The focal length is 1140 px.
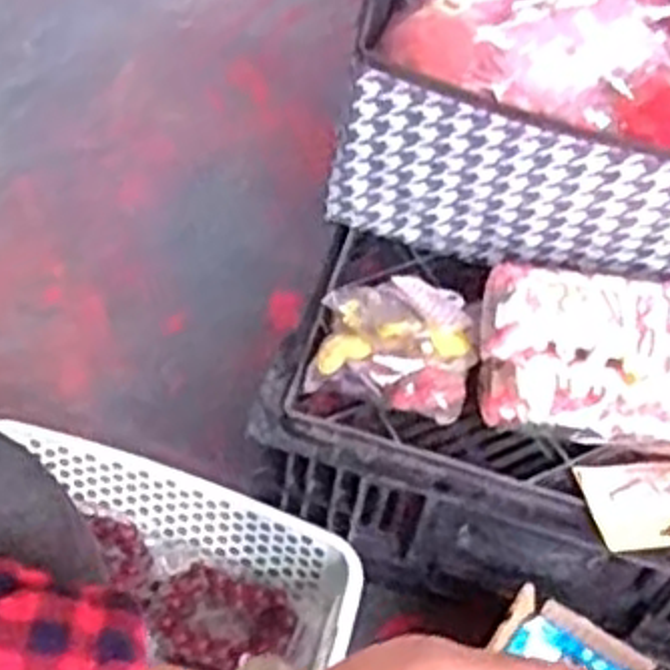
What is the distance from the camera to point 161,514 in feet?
2.71

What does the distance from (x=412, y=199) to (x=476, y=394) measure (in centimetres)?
13.5

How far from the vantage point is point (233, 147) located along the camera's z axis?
3.801 ft

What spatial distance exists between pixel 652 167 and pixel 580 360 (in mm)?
120

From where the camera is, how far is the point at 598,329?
68.9 centimetres

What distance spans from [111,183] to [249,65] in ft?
0.75

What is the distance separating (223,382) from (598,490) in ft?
1.19

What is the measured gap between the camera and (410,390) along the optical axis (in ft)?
2.29

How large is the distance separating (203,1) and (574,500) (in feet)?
2.61

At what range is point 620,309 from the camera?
69.8 centimetres

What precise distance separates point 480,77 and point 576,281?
0.462 feet

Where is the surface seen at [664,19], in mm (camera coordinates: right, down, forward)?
(213, -204, 731)

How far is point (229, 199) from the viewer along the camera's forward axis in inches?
42.87

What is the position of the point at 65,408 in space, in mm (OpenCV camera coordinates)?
(-232, 62, 976)

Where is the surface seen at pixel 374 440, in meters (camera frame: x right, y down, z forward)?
(0.024, 0.065, 0.719)

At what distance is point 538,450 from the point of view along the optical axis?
0.73 meters

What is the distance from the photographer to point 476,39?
708 mm

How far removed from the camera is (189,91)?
1.19 metres
